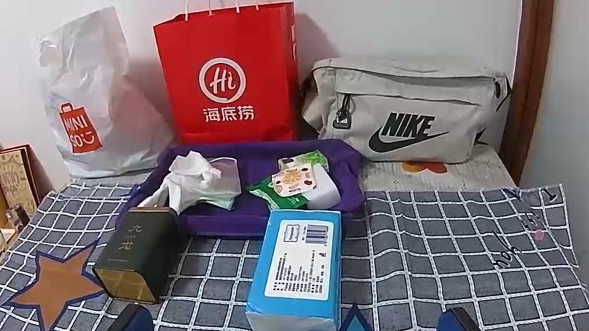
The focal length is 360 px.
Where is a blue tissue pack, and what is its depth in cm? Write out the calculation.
Location: (297, 272)
Edge pixels: (253, 274), (341, 278)
Apparent size = sqrt((341 - 253)^2 + (278 - 274)^2) = 88 px
Real size ≈ 9.1 cm
Depth = focal length * real size / apparent size = 360 * 9.1 / 88 = 37.2 cm
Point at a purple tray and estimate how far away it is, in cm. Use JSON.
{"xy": [254, 185], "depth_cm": 58.1}
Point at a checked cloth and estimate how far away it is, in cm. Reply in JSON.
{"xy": [435, 254], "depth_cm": 44.3}
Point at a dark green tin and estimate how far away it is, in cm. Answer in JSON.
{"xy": [134, 259], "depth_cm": 39.0}
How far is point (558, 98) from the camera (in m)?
0.536
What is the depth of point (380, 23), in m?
0.610
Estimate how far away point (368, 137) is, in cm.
59.9
